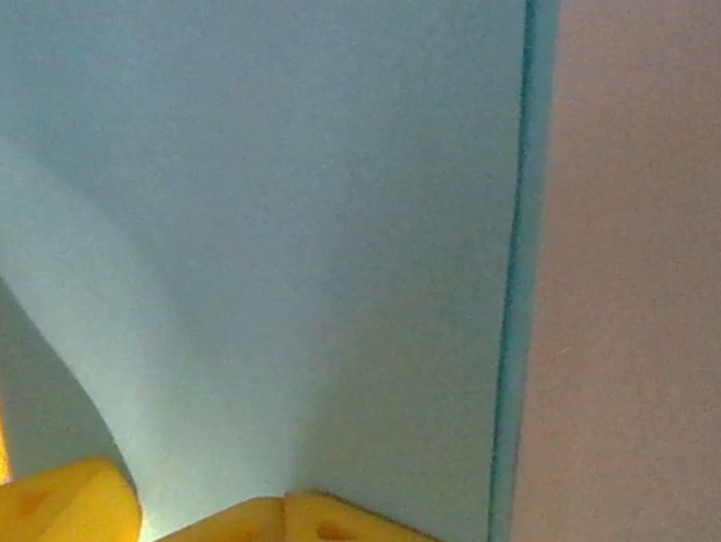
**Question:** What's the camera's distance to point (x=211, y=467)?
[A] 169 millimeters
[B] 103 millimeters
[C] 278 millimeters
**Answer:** B

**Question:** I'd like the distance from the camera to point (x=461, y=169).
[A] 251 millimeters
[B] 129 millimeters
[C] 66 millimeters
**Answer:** C

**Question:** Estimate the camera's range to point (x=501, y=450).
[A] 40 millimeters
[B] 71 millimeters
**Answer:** B

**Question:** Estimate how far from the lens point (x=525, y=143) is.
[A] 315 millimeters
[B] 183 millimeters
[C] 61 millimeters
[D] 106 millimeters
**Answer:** C

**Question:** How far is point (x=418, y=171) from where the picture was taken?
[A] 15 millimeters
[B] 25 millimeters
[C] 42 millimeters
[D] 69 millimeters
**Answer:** D

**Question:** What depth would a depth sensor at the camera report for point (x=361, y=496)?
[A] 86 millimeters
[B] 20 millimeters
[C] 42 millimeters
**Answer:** A

